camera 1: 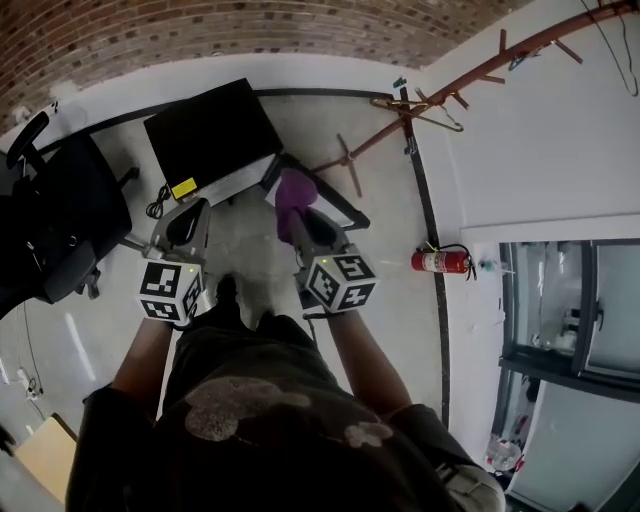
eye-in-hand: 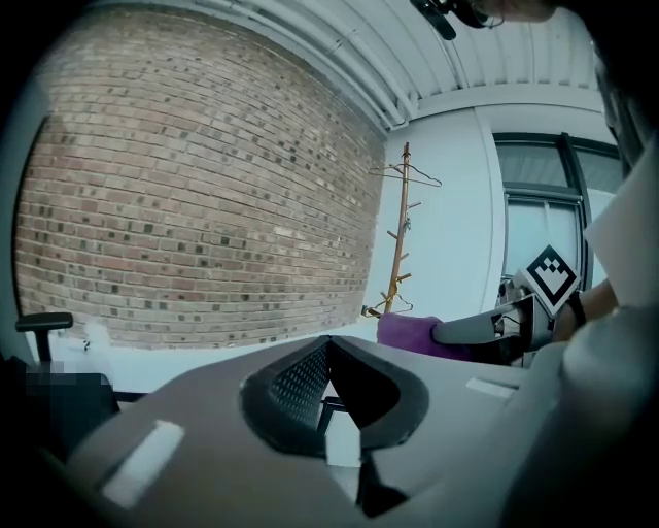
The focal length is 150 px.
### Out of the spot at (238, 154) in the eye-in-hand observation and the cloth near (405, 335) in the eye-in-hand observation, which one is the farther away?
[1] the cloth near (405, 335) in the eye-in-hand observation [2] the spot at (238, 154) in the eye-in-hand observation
2

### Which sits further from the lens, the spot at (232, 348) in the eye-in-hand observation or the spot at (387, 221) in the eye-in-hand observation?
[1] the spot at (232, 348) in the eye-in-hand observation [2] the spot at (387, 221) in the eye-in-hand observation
2

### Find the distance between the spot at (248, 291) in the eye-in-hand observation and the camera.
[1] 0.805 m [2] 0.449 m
1

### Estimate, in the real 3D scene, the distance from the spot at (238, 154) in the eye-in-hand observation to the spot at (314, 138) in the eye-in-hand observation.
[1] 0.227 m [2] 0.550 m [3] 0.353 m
2

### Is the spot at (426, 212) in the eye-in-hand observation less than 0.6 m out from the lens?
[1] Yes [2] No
2

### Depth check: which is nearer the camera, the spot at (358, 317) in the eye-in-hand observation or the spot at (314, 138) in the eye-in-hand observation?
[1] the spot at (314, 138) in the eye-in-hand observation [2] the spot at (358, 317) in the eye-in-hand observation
1

